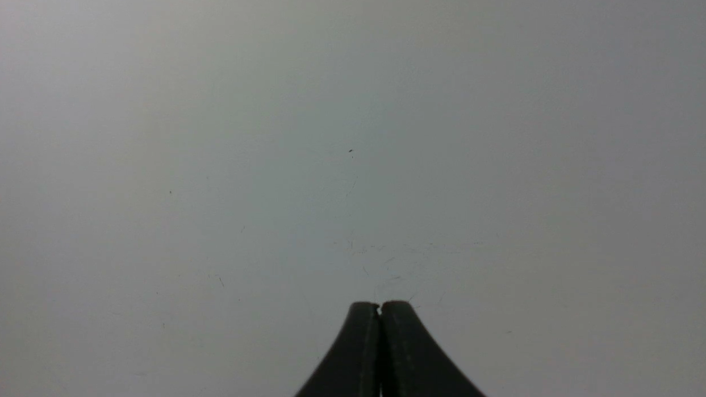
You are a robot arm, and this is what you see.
- depth from camera for the point at column 44, row 32
A: 63.9 centimetres B: 105.1 centimetres
- A
- Which is at a greater distance from the camera, the point at column 184, row 331 or the point at column 437, row 276?
A: the point at column 184, row 331 B: the point at column 437, row 276
- A
- What depth does the camera see the point at column 312, row 307 at?
A: 63.8 centimetres B: 43.1 centimetres
- A
- Is the point at column 146, row 301 nearer to the point the photo was taken from than the point at column 580, row 87?
A: Yes B: No
- B
- Measure the straight-line distance from the point at column 613, row 279 to the point at column 146, row 301.
A: 123.6 centimetres B: 181.2 centimetres C: 84.3 centimetres D: 57.5 centimetres
- D
- Distance from the point at column 312, row 307 to the point at column 580, row 87?
A: 8.3 centimetres B: 13.9 centimetres C: 39.0 centimetres D: 23.3 centimetres
- C
- camera to the point at column 613, row 279 distance pls
A: 18.0 centimetres B: 37.7 centimetres C: 54.6 centimetres D: 26.1 centimetres
- C
- Please determine how far apart the point at column 437, row 276 and the point at column 184, row 331 are.
A: 34.9 centimetres B: 17.9 centimetres
- A
